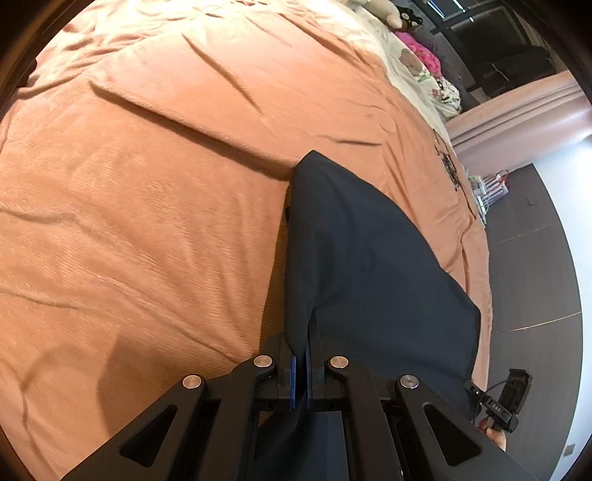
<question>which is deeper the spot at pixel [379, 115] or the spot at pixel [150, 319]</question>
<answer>The spot at pixel [379, 115] is the more distant one.</answer>
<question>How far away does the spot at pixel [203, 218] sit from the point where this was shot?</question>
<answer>Looks like 5.0 inches.</answer>
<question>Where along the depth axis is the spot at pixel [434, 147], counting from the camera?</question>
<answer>That's 20.5 inches.</answer>
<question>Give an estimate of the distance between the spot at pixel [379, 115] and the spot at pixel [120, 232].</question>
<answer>They're about 17.4 inches apart.</answer>
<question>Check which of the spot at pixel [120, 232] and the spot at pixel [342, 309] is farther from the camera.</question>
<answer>The spot at pixel [342, 309] is farther.</answer>
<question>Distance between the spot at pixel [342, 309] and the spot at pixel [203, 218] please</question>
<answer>Roughly 4.5 inches in a straight line.</answer>
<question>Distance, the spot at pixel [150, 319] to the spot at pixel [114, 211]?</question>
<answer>Somewhere around 2.4 inches.</answer>
